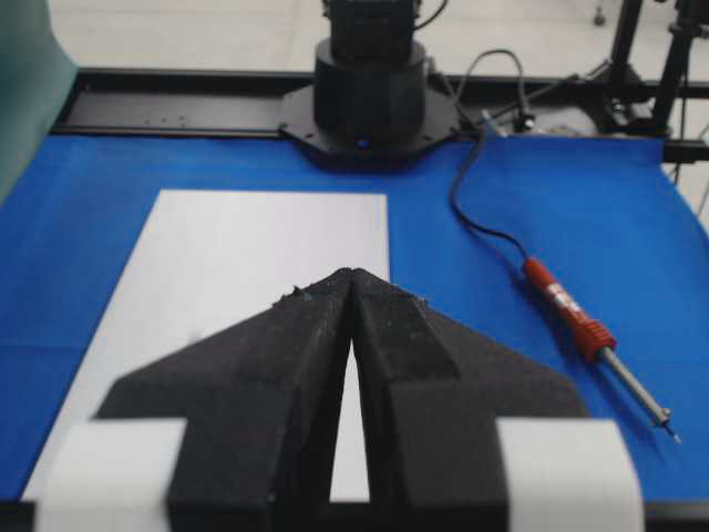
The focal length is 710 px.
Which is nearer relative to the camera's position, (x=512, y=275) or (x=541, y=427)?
(x=541, y=427)

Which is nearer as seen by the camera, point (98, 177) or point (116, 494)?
point (116, 494)

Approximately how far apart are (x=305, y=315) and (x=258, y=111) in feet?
2.566

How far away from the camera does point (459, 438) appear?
6.8cm

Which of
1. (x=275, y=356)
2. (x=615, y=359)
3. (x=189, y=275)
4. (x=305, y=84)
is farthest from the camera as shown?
(x=305, y=84)

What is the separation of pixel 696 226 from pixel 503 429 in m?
0.669

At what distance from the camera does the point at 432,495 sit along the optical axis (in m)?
0.063

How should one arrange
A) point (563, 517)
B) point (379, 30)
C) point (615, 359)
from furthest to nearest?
point (379, 30) → point (615, 359) → point (563, 517)

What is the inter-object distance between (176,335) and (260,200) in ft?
0.679

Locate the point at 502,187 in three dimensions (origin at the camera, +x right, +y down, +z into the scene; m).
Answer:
(0.163, -0.075, 0.717)

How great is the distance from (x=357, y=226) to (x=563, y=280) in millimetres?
187

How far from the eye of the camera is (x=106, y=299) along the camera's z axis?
0.558 m

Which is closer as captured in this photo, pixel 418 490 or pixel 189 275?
pixel 418 490

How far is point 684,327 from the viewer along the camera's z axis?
21.07 inches

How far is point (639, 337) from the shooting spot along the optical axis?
1.724 ft

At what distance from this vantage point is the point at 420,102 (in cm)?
76.0

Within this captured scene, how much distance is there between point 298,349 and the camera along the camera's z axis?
0.297 feet

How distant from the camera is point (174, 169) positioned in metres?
0.746

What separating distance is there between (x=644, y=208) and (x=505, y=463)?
0.682m

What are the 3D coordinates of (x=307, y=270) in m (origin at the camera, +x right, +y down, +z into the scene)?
(-0.029, 0.008, 0.588)

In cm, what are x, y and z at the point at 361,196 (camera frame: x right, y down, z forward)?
(2.0, -6.4, 69.6)

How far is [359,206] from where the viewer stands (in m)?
0.678

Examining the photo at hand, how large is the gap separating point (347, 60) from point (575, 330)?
1.208ft
